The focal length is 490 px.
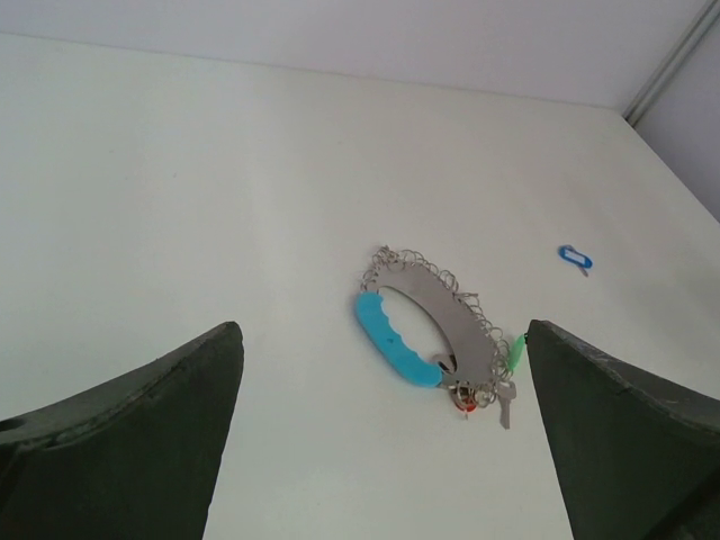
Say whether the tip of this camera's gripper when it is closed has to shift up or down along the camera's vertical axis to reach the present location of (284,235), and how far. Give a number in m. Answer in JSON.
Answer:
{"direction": "up", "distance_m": 0.055}

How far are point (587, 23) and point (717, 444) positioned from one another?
94.4cm

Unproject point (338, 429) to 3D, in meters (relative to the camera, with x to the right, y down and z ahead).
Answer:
(-0.018, 0.132, 0.404)

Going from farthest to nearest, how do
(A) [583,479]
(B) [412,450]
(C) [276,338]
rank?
(C) [276,338], (B) [412,450], (A) [583,479]

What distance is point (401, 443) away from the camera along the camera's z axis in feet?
1.34

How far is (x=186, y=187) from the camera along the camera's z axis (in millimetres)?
536

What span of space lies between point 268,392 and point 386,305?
15.2 cm

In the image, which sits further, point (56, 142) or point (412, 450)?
point (56, 142)

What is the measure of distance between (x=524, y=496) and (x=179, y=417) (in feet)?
1.26

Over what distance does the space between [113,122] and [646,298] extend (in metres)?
0.69

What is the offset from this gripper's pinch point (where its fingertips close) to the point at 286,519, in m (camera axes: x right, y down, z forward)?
(-0.061, 0.162, 0.203)

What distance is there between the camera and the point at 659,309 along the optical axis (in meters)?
0.61

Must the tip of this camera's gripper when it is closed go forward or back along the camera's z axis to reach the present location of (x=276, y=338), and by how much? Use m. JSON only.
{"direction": "forward", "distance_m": 0.296}

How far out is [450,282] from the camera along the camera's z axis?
0.54 metres

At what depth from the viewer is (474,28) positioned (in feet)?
2.54

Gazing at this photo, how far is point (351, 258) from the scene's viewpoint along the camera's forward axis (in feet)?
1.74

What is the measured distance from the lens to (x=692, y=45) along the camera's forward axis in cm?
87.0

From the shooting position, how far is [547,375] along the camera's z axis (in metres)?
0.13

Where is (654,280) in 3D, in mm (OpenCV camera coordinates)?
(409, 15, 644)

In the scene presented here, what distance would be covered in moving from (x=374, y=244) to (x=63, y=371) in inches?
12.34

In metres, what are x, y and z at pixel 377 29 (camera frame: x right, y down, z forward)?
(0.027, -0.365, 0.737)

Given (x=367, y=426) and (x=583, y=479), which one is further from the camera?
(x=367, y=426)

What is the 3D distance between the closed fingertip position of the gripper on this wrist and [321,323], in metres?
0.32

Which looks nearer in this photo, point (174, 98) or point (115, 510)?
point (115, 510)

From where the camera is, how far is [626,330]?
56.6 centimetres

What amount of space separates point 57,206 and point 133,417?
472 mm

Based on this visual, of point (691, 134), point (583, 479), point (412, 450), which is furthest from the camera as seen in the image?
point (691, 134)
